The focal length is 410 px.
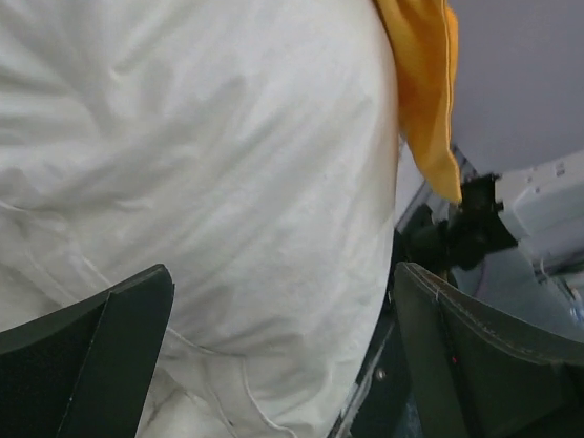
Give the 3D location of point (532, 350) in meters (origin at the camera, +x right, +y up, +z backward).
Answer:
(0.041, -0.022, -0.069)

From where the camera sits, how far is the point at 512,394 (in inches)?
2.63

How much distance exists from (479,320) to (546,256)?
16.52 inches

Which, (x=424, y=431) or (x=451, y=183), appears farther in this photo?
(x=451, y=183)

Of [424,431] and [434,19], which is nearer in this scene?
[424,431]

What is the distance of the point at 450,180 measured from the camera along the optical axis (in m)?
0.23

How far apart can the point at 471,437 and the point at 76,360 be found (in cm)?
8.3

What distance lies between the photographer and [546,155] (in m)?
0.68

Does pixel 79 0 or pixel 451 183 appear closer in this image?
pixel 79 0

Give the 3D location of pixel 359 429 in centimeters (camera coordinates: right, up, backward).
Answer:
(6.8, -21.0, -40.6)

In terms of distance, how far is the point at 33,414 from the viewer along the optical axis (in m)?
0.07

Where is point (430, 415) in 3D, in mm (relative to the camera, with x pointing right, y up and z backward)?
(37, -53, -109)

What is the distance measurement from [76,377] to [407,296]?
9.4 cm

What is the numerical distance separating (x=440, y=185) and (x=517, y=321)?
0.498ft

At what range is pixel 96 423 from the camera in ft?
0.31

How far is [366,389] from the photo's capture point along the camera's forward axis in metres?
0.43

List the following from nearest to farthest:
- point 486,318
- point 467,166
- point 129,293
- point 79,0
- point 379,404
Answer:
point 486,318
point 129,293
point 79,0
point 379,404
point 467,166

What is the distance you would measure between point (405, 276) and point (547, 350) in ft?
0.22

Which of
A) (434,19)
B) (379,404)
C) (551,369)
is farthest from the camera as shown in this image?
(379,404)

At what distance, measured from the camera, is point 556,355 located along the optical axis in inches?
2.52

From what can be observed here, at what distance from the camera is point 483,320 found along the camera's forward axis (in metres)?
0.09

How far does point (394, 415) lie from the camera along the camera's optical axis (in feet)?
1.44
